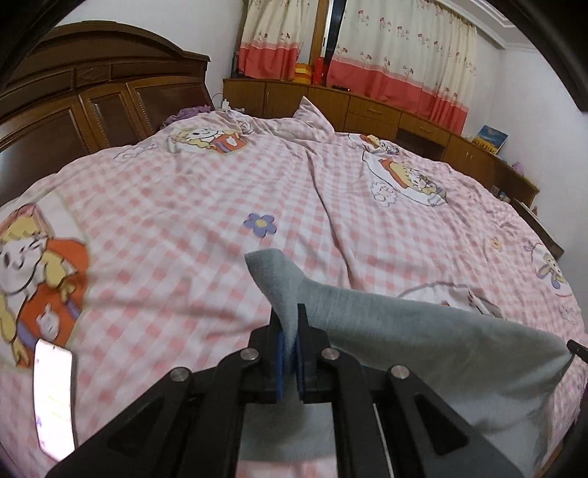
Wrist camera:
Checking: how far is the point at (184, 280) from my camera right now, in inches? Just the number. 10.3
Compute the depth of the point at (185, 378) in camera coordinates. Give it in inches. Just the number. 2.4
Which of these is closer to the viewer: the point at (378, 208) or the point at (232, 241)? point at (232, 241)
Camera distance of the point at (437, 150), in inches? Just the number. 69.2
I'm trying to figure out if the point at (99, 259) or the point at (278, 82) is closer to the camera. Which? point at (99, 259)
The point at (232, 241) and the point at (184, 280): distance, in inches? Just the number. 3.6
